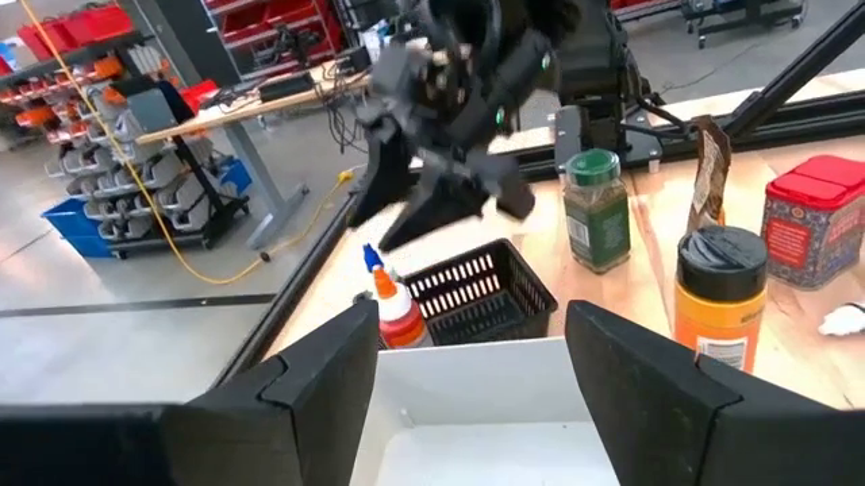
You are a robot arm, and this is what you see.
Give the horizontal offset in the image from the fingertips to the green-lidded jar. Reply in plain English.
From here, 4.9 inches right.
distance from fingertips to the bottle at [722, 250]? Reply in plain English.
7.8 inches away.
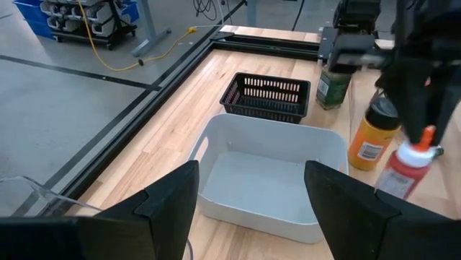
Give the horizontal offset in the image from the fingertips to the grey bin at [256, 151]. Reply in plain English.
From here, 1.2 inches right.
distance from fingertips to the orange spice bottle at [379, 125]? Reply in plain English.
10.9 inches away.
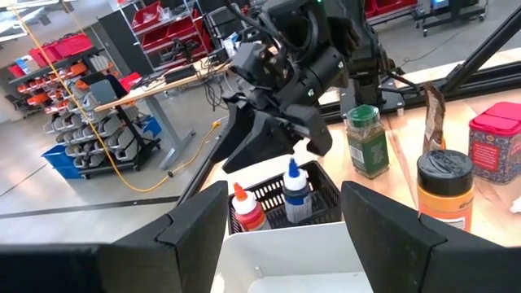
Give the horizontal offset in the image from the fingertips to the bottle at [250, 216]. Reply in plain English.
From here, 1.0 inches left.
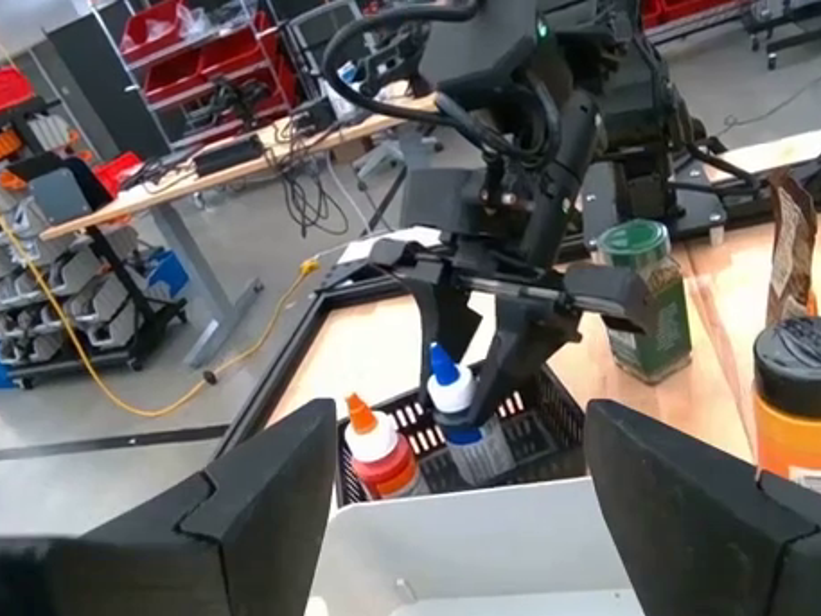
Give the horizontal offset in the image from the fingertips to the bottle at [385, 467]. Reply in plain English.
From here, 1.0 inches left.
